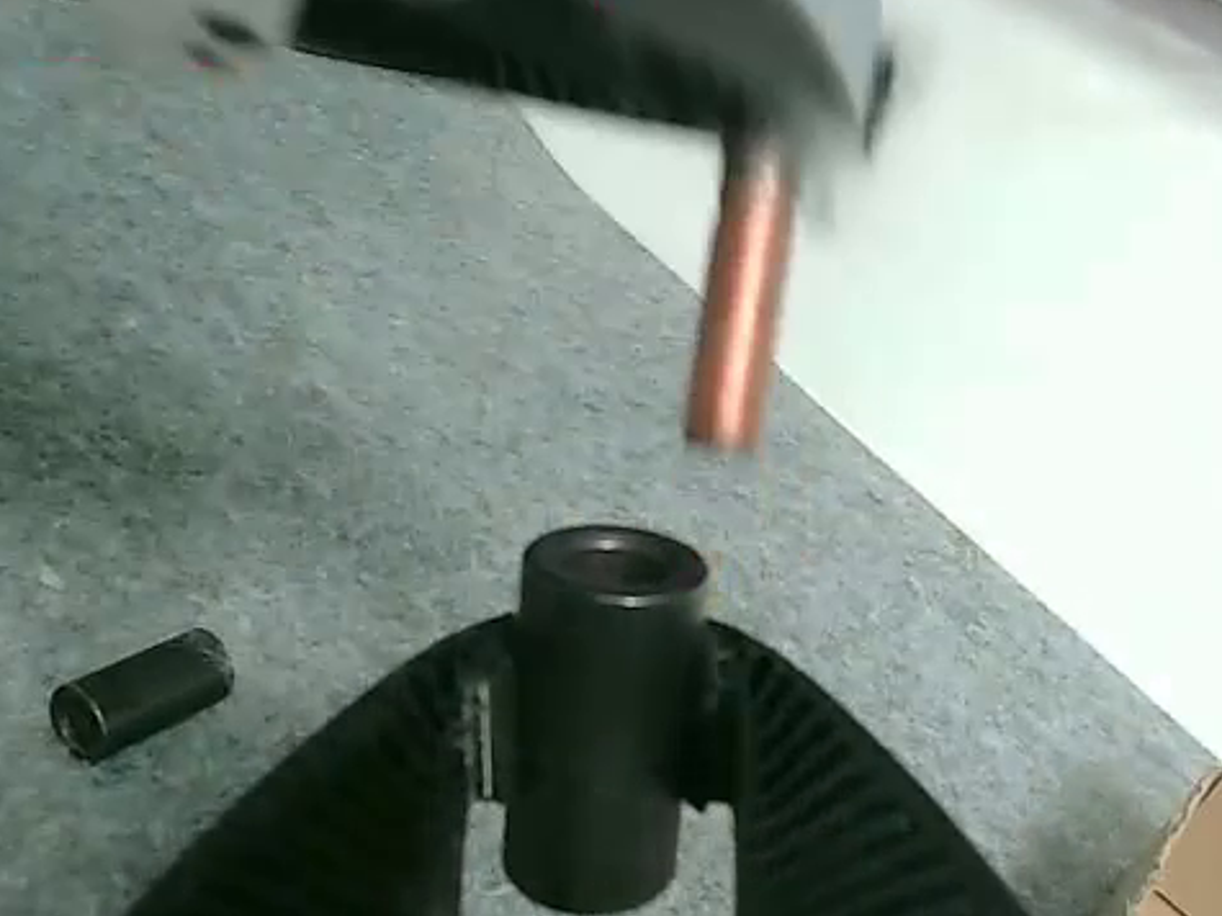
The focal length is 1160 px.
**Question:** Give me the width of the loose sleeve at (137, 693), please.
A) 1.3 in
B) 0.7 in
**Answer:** B) 0.7 in

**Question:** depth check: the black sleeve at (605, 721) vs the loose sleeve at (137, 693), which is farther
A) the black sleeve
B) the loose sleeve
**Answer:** B) the loose sleeve

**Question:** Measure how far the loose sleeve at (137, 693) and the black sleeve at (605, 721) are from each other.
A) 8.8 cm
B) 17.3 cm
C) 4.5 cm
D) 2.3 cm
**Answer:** B) 17.3 cm

